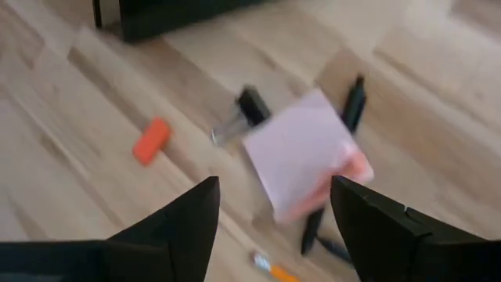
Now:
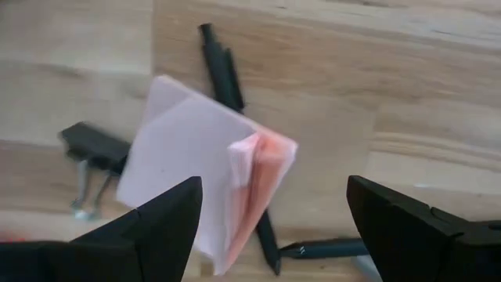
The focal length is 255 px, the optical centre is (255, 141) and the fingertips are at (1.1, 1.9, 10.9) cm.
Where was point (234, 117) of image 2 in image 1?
[345, 135]
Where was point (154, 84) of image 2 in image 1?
[310, 90]
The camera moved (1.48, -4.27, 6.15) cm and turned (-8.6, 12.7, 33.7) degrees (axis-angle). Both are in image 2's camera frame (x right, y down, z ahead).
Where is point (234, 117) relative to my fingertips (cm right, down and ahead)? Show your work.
Match in image 1: (345, 135)
Lens distortion: small
Corrected for the turn = (345, 135) rotated by (8.6, -12.7, -33.7) degrees = (261, 67)
Disparity in y = 67 - 117 = -50 px
Pixels from centre = 67 - 141 = -74 px
Depth = (focal length * move down - pixels from centre * move ahead) / disparity = (255 * (-4.27) - (-74) * 6.15) / (-50) = (-1088.85 - (-455.1)) / (-50) = -633.75 / (-50) = 12.7 cm
Right of the camera = (x - centre x) * depth / focal length = (234 - 255) * 12.7 / 255 = -1.0 cm
Down from the camera = (y - centre y) * depth / focal length = (117 - 141) * 12.7 / 255 = -1.2 cm
From the fingertips = (right, down, depth) - fingertips = (-1.0, -1.2, 12.7) - (1.1, 1.9, 10.9) = (-2.1, -3.1, 1.8) cm
Between the fingers? no
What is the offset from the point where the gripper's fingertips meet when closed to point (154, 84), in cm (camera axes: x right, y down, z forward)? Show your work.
Match in image 1: (310, 90)
Lens distortion: small
Corrected for the turn = (310, 90) rotated by (8.6, -12.7, -33.7) degrees = (207, 45)
Disparity in x = 207 - 154 = 53 px
Pixels from centre = 207 - 255 = -48 px
Depth = (focal length * move right - pixels from centre * move ahead) / disparity = (255 * 1.48 - (-48) * 6.15) / 53 = (377.4 - (-295.2)) / 53 = 672.6 / 53 = 12.7 cm
Right of the camera = (x - centre x) * depth / focal length = (154 - 255) * 12.7 / 255 = -5.0 cm
Down from the camera = (y - centre y) * depth / focal length = (84 - 141) * 12.7 / 255 = -2.8 cm
From the fingertips = (right, down, depth) - fingertips = (-5.0, -2.8, 12.7) - (1.1, 1.9, 10.9) = (-6.1, -4.7, 1.8) cm
Between the fingers? no
